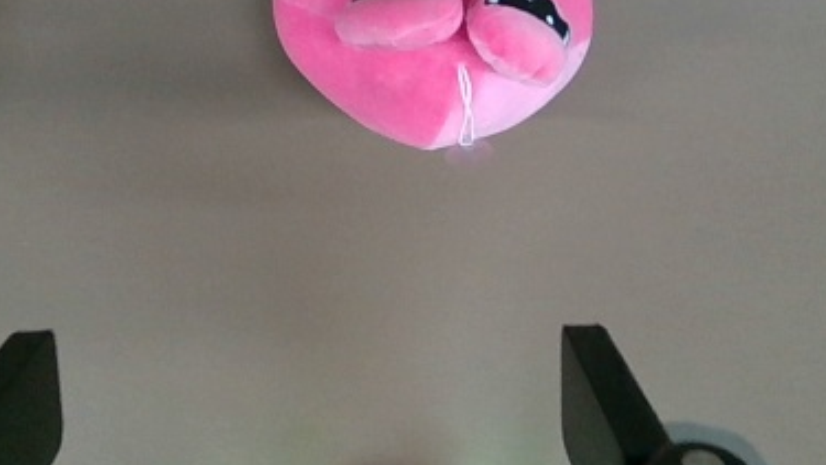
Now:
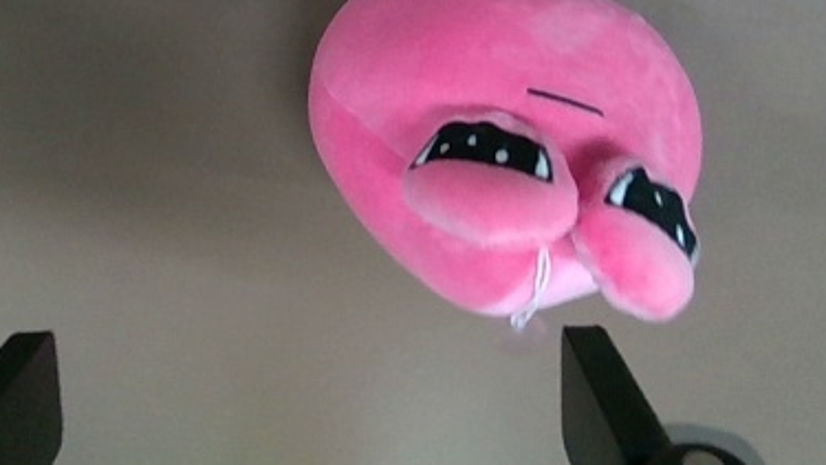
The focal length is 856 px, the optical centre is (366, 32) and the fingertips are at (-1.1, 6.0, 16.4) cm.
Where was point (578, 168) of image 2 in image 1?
out of view
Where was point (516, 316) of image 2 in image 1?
[462, 137]
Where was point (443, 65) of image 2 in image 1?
out of view
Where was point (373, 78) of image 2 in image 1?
out of view
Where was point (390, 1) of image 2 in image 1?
out of view
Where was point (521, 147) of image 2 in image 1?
out of view
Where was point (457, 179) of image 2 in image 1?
[367, 5]
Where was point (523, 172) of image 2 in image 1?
out of view
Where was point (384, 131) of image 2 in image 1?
[323, 9]
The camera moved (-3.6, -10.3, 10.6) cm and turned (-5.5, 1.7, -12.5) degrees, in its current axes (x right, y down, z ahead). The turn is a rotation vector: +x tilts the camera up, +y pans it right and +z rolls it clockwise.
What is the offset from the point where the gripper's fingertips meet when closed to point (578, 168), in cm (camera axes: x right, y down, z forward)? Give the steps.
Same point in image 1: out of view, so can't triangulate
Depth ≈ 33.1 cm
Right of the camera = (x - centre x) · depth / focal length = (578 - 366) · 33.1 / 856 = 8.2 cm
Down from the camera = (y - centre y) · depth / focal length = (168 - 32) · 33.1 / 856 = 5.3 cm
From the fingertips = (right, down, depth) - fingertips = (8.2, 5.3, 33.1) - (-1.1, 6.0, 16.4) = (9.3, -0.7, 16.7) cm
If I closed now, would that point be between the fingertips? no
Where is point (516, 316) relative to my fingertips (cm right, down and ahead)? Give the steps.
Same point in image 1: (462, 137)
Lens distortion: small
With the camera's turn undone = (462, 137) rotated by (5.5, -1.7, 12.5) degrees = (420, 70)
Disparity in y = 70 - 316 = -246 px
Pixels from centre = 70 - 32 = 38 px
Depth = (focal length · move down - pixels from centre · move ahead) / disparity = (856 · (-10.3) - 38 · 10.6) / (-246) = (-8816.8 - 402.8) / (-246) = -9219.6 / (-246) = 37.5 cm
Right of the camera = (x - centre x) · depth / focal length = (516 - 366) · 37.5 / 856 = 6.6 cm
Down from the camera = (y - centre y) · depth / focal length = (316 - 32) · 37.5 / 856 = 12.4 cm
From the fingertips = (right, down, depth) - fingertips = (6.6, 12.4, 37.5) - (-1.1, 6.0, 16.4) = (7.7, 6.4, 21.1) cm
If I closed now, would that point be between the fingertips? no
